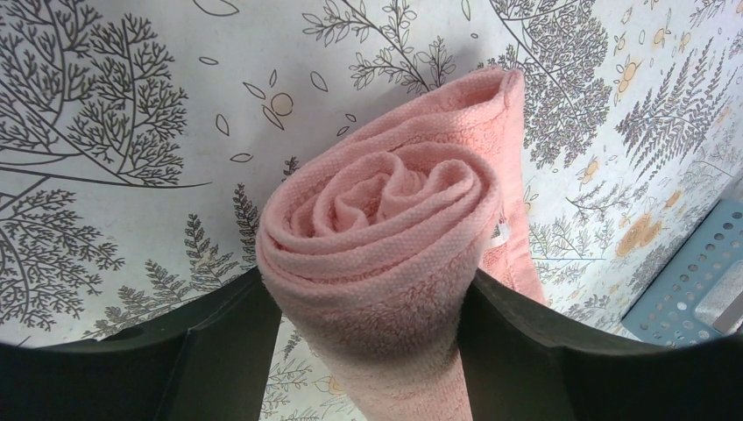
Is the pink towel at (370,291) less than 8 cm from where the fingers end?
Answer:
Yes
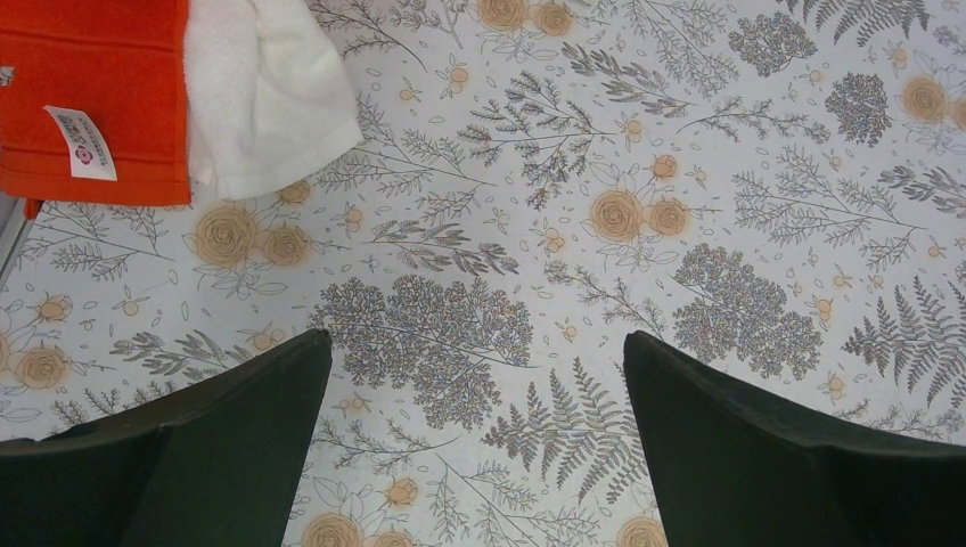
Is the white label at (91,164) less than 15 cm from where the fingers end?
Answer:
No
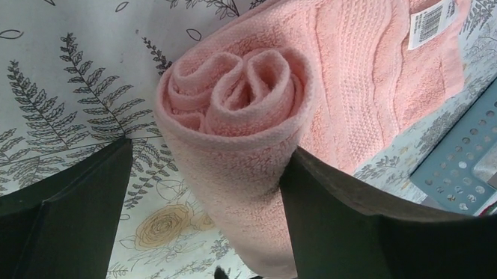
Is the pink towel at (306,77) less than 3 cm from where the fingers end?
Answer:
No
